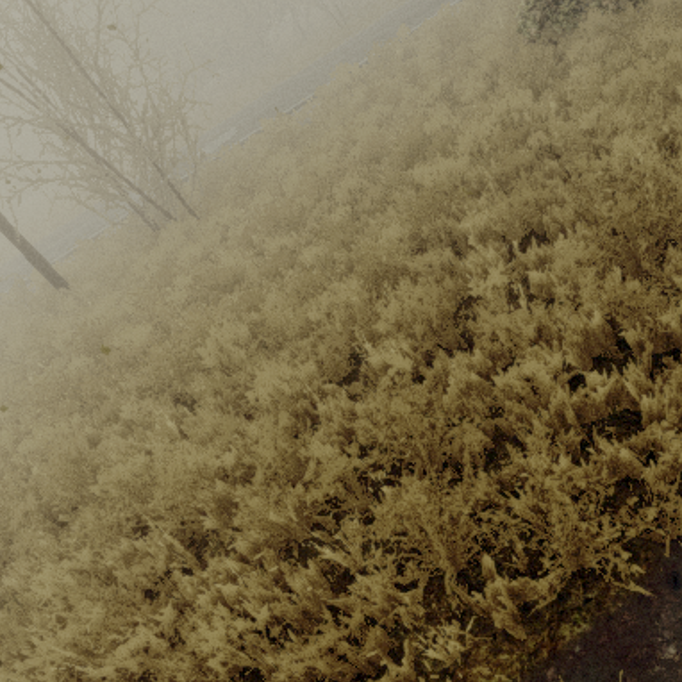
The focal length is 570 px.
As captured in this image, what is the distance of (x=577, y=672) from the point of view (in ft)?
8.84

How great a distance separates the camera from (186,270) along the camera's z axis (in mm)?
10165

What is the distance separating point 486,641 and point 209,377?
4.46m

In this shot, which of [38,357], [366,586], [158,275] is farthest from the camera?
[38,357]

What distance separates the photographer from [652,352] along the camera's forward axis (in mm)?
3998

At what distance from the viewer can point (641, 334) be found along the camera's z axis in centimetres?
395

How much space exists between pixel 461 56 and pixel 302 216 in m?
5.06

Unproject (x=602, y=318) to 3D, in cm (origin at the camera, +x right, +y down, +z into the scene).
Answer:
(192, -15, 408)

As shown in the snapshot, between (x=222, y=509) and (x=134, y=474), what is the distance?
132 centimetres

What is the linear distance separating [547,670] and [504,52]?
36.8 ft

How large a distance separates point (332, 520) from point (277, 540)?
0.46 metres

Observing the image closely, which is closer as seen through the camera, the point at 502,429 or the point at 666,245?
the point at 502,429

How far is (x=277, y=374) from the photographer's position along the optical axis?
18.2ft

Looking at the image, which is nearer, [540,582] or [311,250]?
[540,582]

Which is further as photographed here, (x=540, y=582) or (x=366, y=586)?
(x=366, y=586)

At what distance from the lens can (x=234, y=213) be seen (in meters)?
11.3

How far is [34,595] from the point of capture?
5.08m

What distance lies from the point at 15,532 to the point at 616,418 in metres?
6.32

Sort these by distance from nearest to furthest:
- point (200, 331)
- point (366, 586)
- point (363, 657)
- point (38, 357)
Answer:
1. point (363, 657)
2. point (366, 586)
3. point (200, 331)
4. point (38, 357)

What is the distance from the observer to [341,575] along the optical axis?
3.92 meters

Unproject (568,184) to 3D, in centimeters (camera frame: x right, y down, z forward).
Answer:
(210, -141, 524)
